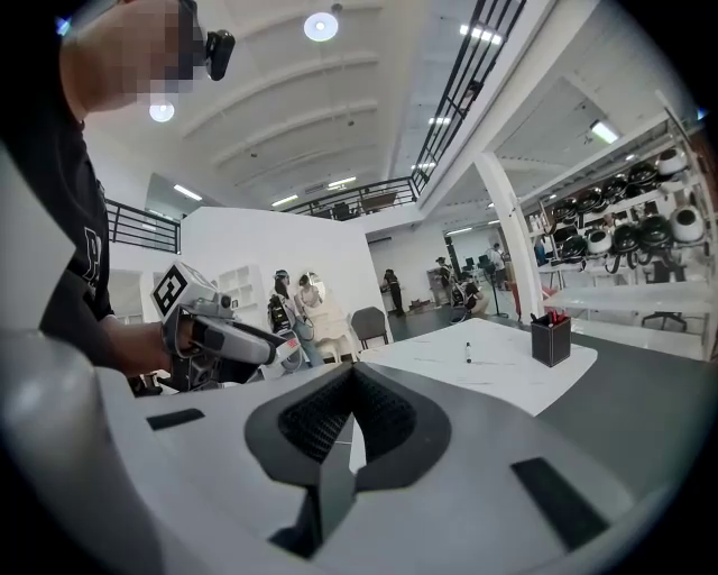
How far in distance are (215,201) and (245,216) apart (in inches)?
152.95

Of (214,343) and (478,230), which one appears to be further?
(478,230)

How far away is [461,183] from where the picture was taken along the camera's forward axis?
2496mm

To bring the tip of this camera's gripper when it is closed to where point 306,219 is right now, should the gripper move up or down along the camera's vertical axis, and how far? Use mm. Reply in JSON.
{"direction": "up", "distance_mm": 1096}

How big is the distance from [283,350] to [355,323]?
2.030 m

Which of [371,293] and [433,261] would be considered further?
[433,261]

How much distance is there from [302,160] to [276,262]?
495.9 centimetres

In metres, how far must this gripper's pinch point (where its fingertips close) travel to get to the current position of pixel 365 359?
0.756

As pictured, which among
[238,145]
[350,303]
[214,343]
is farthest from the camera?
[238,145]

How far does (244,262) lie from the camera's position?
2686mm

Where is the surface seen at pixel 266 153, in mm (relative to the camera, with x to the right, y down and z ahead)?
(-2903, -4222, 4451)

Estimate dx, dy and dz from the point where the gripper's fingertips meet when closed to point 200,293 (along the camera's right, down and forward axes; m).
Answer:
(-0.188, -0.037, 0.065)

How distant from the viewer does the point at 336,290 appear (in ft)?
8.748

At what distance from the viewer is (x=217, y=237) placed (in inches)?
105.62

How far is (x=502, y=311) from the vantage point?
114.73 inches

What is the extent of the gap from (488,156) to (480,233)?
165.64 inches

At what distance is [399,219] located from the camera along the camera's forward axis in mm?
4092

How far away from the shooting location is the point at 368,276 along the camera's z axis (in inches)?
105.66

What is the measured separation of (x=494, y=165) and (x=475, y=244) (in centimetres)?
402.6

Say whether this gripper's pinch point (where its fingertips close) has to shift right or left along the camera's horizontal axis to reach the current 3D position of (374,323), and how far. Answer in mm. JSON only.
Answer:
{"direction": "right", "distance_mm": 262}

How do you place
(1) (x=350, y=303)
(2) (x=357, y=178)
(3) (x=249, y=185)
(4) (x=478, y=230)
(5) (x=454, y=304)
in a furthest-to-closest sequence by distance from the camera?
(2) (x=357, y=178) → (3) (x=249, y=185) → (4) (x=478, y=230) → (5) (x=454, y=304) → (1) (x=350, y=303)

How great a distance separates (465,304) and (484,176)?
2181 millimetres

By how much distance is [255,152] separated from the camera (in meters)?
4.201

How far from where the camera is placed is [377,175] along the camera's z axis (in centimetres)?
687.9

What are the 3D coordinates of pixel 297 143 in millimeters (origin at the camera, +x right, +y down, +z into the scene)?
(-1847, -4510, 4499)

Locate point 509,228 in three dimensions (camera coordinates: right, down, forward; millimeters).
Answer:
(1965, -665, 1652)

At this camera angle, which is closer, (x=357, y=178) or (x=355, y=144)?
(x=355, y=144)
